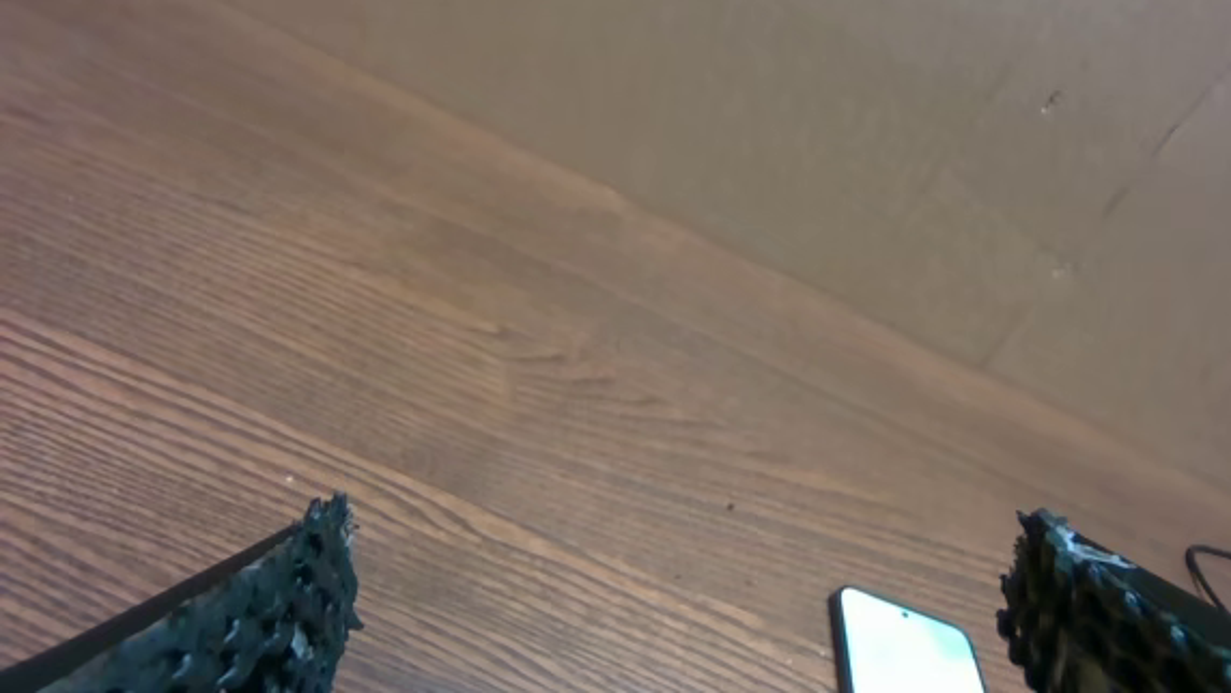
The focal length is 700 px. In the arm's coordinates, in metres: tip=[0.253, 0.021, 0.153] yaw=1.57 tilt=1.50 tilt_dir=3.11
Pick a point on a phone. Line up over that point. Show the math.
Phone: at (907, 653)
Going straight down, the gripper lands: below the picture
Error right in the picture ≈ 0.189 m
Error up in the picture ≈ 0.131 m
Picture right, in the arm's axes = (cos(yaw), sin(yaw)) = (cos(1.57), sin(1.57)) = (0.001, 1.000)
Picture up, in the arm's axes = (-sin(yaw), cos(yaw)) = (-1.000, 0.001)
Move = error right · picture right + error up · picture up = 0.189 · (0.001, 1.000) + 0.131 · (-1.000, 0.001) = (-0.131, 0.189) m
New position = tip + move = (0.253, 0.021) + (-0.131, 0.189) = (0.122, 0.210) m
Length of the move = √((-0.131)² + 0.189²) = 0.230 m
Lined up to begin with (within 0.02 m)? 0.230 ≥ 0.02, so no
